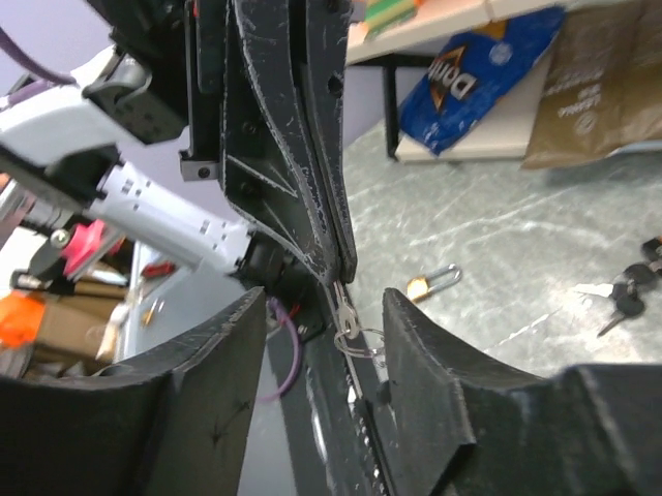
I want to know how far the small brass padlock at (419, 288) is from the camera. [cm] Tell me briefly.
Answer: About 55.6 centimeters.
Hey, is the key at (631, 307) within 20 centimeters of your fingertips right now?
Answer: No
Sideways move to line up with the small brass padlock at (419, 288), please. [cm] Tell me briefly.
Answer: Something like 11.4 centimeters to the right.
